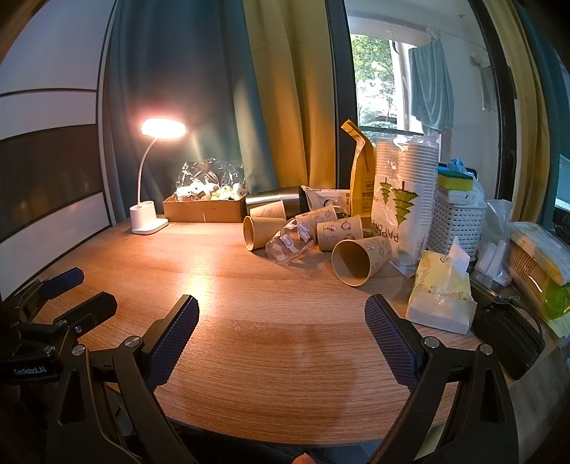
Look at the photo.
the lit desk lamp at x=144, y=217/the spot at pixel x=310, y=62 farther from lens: The lit desk lamp at x=144, y=217.
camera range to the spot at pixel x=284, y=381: 7.1 in.
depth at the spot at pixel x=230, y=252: 17.5 in.
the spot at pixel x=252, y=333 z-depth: 9.6 in.
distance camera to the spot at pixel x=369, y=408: 5.5 in.
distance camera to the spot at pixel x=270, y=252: 15.7 in.
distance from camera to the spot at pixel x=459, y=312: 7.3 in.
